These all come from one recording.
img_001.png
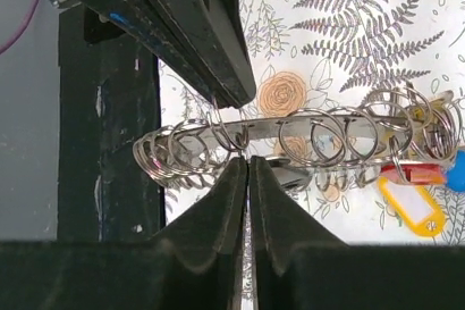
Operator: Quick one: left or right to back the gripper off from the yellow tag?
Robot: left
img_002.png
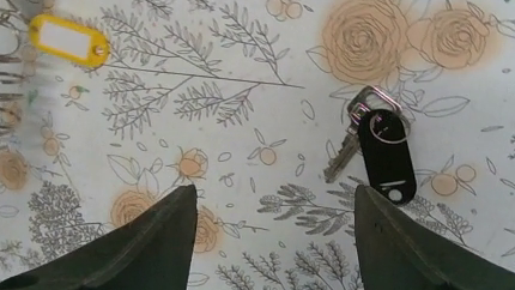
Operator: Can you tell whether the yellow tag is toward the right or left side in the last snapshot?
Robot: left
